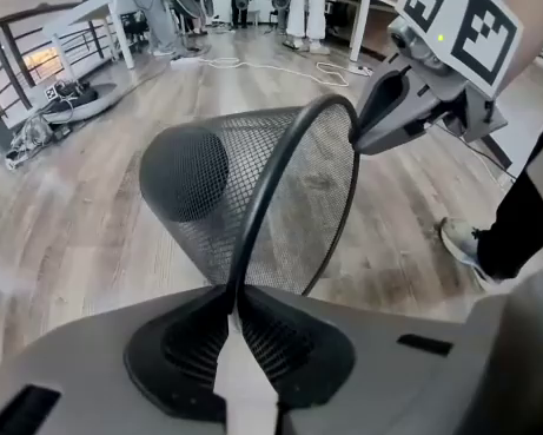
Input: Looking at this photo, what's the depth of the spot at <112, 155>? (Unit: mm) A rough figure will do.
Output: 415 millimeters.
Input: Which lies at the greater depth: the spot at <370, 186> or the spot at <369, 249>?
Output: The spot at <370, 186>.
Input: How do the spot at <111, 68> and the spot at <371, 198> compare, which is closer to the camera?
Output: The spot at <371, 198>.
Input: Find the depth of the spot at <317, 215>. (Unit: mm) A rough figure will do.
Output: 410 millimeters.
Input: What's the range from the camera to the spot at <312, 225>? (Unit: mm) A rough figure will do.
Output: 396 millimeters.
